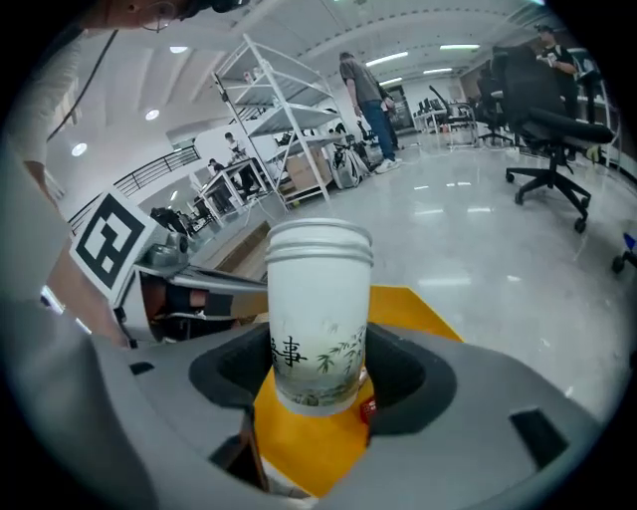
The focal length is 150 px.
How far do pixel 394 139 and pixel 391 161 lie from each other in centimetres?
138.1

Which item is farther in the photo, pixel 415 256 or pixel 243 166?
pixel 243 166

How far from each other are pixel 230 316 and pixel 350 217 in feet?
3.068

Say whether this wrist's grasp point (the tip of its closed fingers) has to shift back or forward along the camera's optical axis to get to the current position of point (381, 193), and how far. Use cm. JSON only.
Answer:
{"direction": "forward", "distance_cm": 93.0}

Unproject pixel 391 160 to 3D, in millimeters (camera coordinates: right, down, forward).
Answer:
(774, -1001, 1339)

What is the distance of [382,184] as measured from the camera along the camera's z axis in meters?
1.164

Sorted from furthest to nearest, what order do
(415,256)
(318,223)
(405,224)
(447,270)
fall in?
(405,224)
(415,256)
(447,270)
(318,223)

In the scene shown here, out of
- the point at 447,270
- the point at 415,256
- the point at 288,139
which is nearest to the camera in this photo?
the point at 447,270

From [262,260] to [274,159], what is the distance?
49.21 inches

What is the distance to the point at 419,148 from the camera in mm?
1698

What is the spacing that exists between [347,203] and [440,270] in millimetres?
889

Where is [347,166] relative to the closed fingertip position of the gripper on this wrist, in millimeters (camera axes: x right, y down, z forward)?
(288, -894, 1179)

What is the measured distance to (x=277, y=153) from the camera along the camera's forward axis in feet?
4.393

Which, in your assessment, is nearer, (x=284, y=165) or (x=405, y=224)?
(x=405, y=224)

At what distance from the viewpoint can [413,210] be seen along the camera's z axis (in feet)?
2.348

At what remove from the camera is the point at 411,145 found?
79.25 inches

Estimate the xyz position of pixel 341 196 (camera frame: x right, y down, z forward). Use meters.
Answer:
(0.221, -0.551, 1.336)

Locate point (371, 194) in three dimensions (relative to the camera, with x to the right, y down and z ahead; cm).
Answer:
(41.8, -47.7, 108.9)

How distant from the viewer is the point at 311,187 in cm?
144.2

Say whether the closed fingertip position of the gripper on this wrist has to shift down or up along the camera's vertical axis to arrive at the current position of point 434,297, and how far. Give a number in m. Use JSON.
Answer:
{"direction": "down", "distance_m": 0.068}

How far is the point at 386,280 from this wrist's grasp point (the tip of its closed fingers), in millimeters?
460

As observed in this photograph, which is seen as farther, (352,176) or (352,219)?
(352,176)

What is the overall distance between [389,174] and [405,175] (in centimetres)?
19.8

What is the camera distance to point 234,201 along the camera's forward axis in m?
2.729

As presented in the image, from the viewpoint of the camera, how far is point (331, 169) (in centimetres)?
137.4

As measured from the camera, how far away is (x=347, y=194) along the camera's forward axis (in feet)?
4.306

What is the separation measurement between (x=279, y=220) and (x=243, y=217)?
0.407 metres
